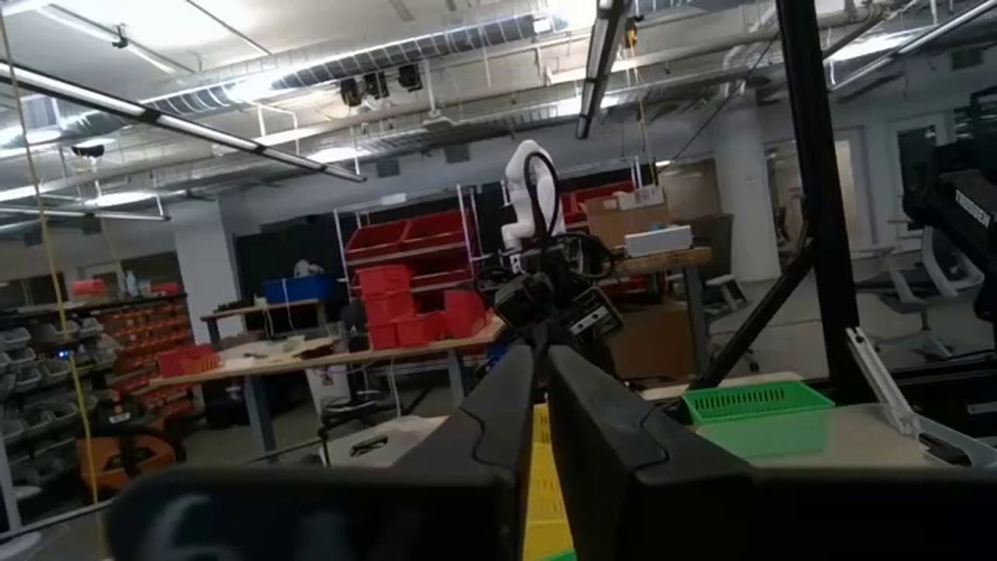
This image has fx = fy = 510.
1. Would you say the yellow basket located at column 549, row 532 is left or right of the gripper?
The answer is right.
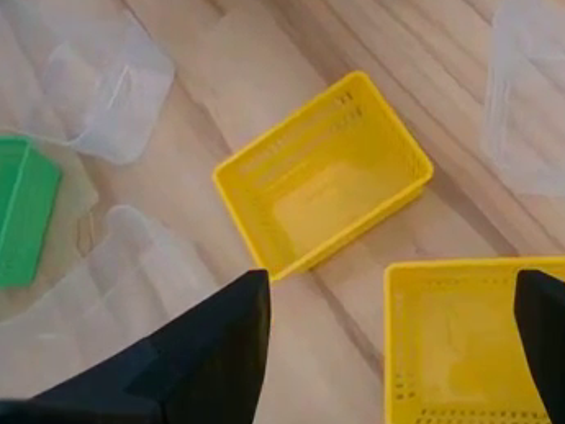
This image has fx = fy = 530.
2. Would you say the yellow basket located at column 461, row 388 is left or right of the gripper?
The answer is right.
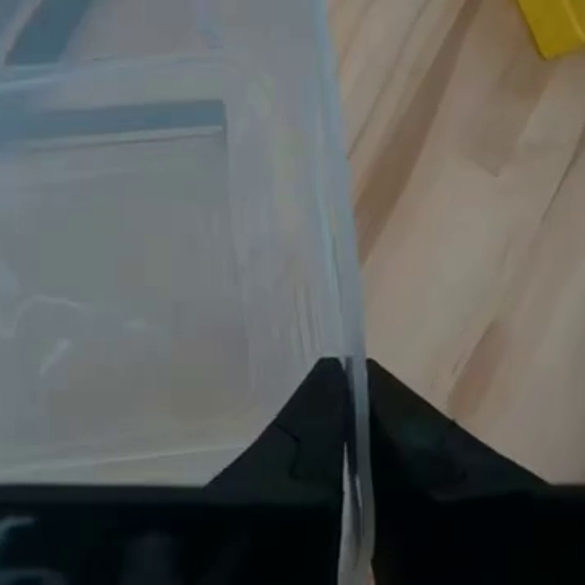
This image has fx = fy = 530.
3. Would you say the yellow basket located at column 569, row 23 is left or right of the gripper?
The answer is right.
